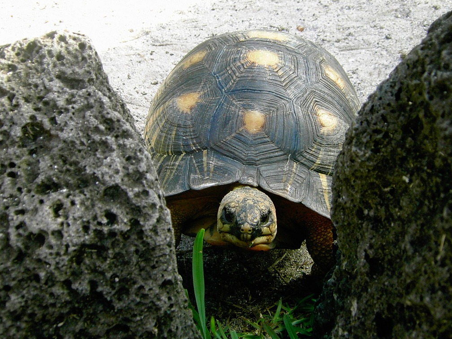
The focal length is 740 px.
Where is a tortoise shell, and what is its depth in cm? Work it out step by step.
Pixel: (253, 117)
Opposite edges: (145, 129), (358, 109)
Size in pixels = sqrt((358 - 145)**2 + (129 - 109)**2) = 214 px
Physical size ~ 25.1 cm
Depth = focal length * physical size / size in pixels = 740 * 25.1 / 214 = 86.8 cm
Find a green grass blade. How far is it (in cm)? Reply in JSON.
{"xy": [201, 288], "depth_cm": 65.1}
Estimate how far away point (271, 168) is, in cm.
82.7
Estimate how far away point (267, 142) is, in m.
0.839
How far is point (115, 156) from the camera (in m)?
0.566
